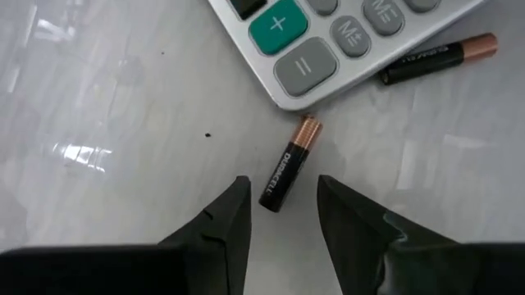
How far is the black-and-copper battery from the closed-fingertip point along each camera axis (x right, y up, z backward)? Report x, y, z in inches, measured from the fingertips.
(0.0, 0.4, -0.2)
Give me the position of the calculator, taking the gripper's closed fingertip point as the reference, in inches along the camera axes (x right, y up, z backward).
(0.6, 2.4, 0.0)
